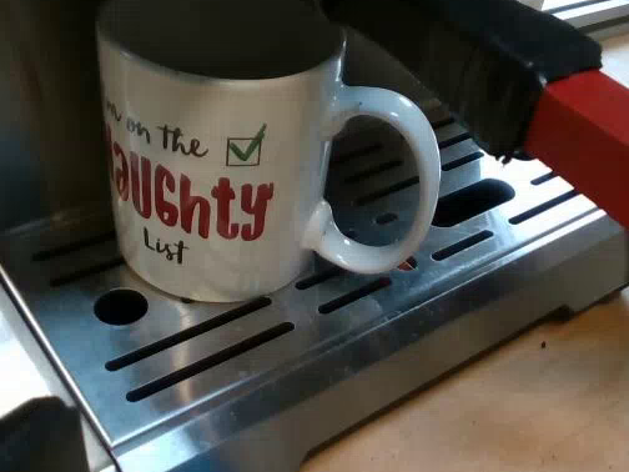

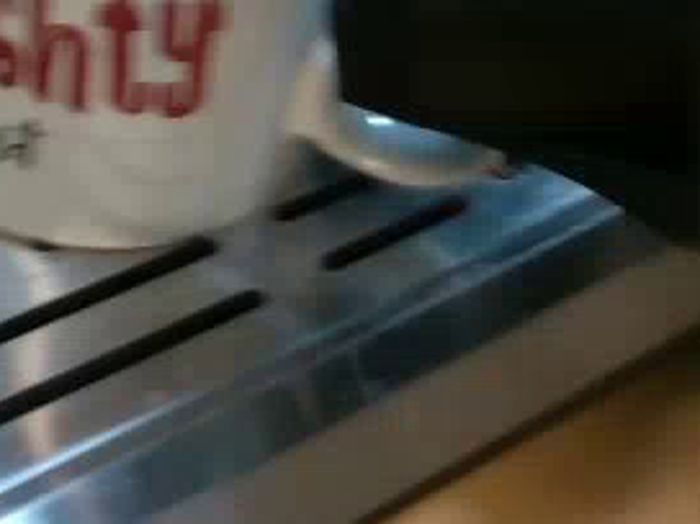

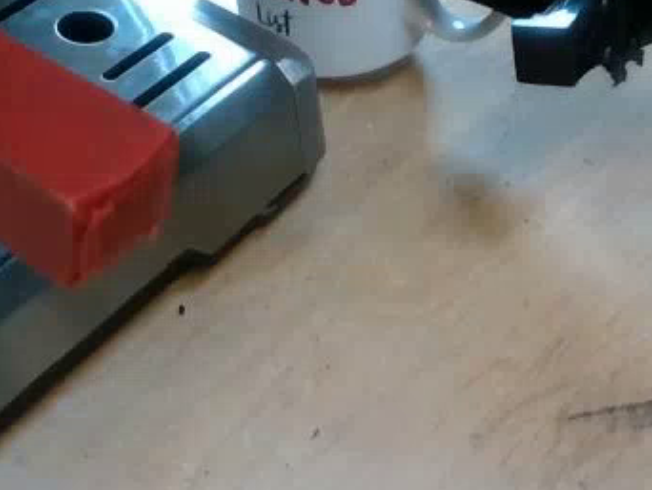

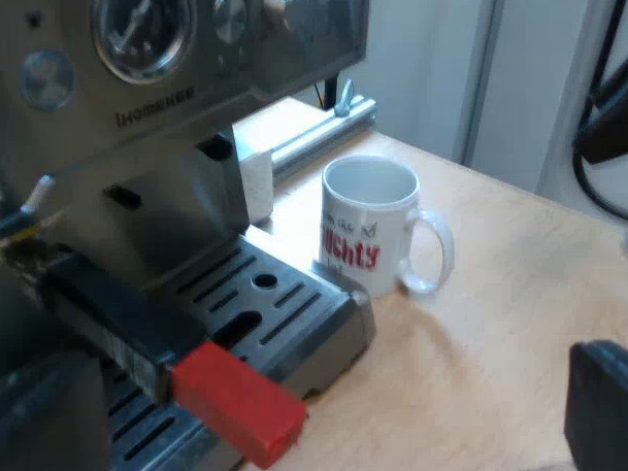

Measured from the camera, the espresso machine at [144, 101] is twenty-four centimetres away.
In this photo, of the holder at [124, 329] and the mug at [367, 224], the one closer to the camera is the holder.
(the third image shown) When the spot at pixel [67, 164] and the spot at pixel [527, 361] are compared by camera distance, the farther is the spot at pixel [527, 361].
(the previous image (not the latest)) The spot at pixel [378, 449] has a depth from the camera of thirty-five centimetres.
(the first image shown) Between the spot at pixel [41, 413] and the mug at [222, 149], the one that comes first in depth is the spot at pixel [41, 413].
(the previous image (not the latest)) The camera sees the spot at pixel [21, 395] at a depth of thirty-five centimetres.
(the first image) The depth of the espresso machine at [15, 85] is twenty-seven centimetres.
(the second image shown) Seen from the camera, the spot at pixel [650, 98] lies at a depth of twenty-four centimetres.
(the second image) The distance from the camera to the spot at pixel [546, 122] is twenty-five centimetres.
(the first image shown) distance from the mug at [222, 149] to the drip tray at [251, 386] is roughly eight centimetres
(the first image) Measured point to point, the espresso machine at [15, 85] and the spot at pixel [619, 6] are fifty-two centimetres apart.
